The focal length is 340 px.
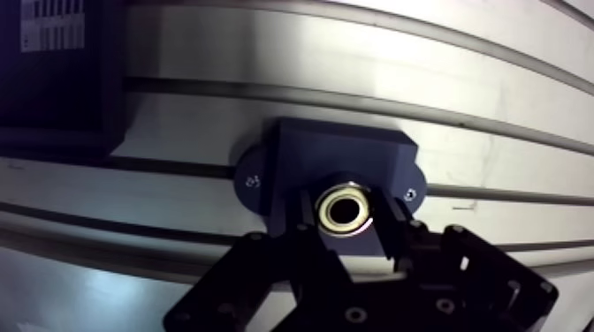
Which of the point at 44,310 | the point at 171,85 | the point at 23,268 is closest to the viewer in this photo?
the point at 171,85

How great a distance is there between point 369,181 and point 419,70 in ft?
0.233

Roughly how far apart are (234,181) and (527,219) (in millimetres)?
237

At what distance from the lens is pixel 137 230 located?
0.718 ft

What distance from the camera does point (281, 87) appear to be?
18.5 centimetres

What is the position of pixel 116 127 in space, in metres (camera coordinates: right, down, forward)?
(-0.092, -0.023, 0.168)

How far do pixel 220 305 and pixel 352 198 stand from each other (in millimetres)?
100

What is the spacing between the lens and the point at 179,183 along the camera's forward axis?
0.663 feet

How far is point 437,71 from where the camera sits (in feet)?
0.586

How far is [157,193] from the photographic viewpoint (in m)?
0.205

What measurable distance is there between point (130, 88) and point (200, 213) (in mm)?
89

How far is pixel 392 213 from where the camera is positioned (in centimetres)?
14.7

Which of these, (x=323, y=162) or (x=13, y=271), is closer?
(x=323, y=162)

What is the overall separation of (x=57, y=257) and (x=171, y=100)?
0.158 meters

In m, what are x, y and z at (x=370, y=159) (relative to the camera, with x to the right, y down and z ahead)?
(0.045, -0.005, 0.173)

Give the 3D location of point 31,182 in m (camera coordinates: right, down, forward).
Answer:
(-0.185, 0.009, 0.197)

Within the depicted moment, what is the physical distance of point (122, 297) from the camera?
0.742 feet

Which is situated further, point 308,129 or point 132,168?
point 132,168

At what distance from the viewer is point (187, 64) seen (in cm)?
17.3

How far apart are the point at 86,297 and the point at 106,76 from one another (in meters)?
0.184

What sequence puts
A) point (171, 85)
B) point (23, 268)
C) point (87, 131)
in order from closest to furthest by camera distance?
point (87, 131) → point (171, 85) → point (23, 268)

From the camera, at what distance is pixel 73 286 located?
8.73 inches
